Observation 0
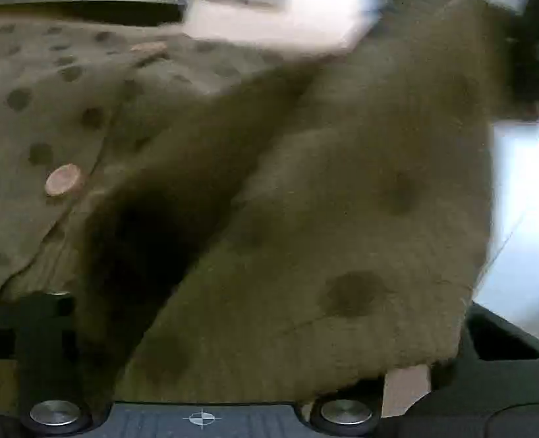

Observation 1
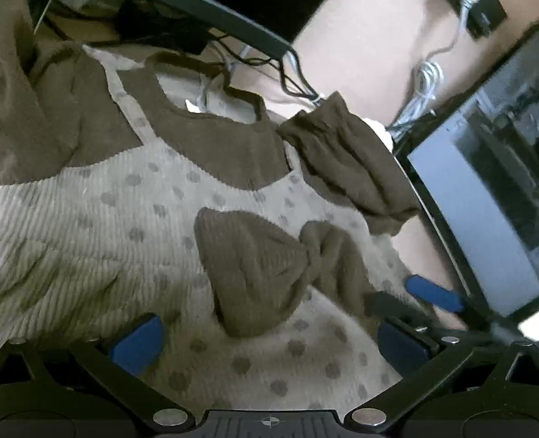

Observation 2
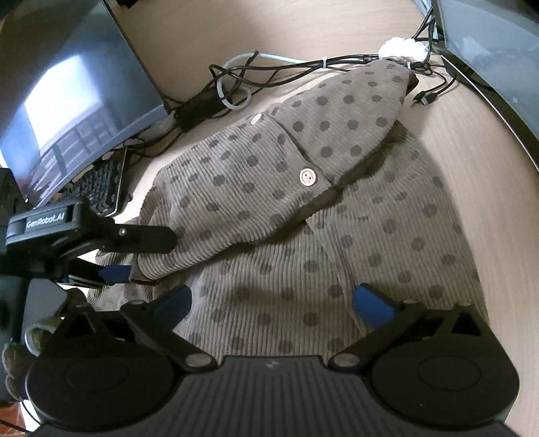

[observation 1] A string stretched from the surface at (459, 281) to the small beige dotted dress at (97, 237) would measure 469 millimeters.
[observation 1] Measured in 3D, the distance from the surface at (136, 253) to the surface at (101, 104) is 128 millimeters.
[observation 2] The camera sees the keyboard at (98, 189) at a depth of 385 millimeters.
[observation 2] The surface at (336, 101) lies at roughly 196 millimeters from the camera.
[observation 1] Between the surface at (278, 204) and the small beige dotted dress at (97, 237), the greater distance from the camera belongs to the surface at (278, 204).
